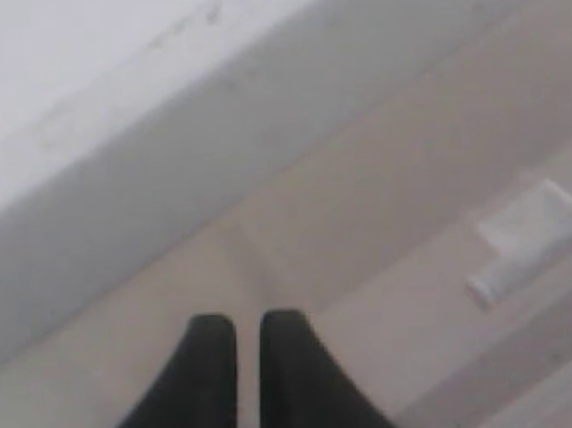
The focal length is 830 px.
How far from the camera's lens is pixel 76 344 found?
0.122 m

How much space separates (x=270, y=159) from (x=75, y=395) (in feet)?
0.156

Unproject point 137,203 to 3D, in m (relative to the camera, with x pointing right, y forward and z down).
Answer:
(-0.019, 0.107, -0.001)

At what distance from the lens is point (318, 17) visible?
10.5cm

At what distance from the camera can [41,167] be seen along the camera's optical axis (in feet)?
0.342

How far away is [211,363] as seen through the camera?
0.097m

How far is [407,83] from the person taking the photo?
0.374 feet

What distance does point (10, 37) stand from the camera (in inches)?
6.24

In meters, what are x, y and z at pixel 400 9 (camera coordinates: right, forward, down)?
(0.015, 0.108, -0.027)

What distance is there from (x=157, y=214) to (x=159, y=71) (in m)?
0.019

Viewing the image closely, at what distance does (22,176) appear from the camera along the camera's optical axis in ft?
0.343

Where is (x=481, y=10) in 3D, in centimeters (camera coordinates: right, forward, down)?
(2.6, 11.3, -2.7)

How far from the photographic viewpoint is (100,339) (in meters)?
0.126

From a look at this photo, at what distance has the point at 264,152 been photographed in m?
0.111
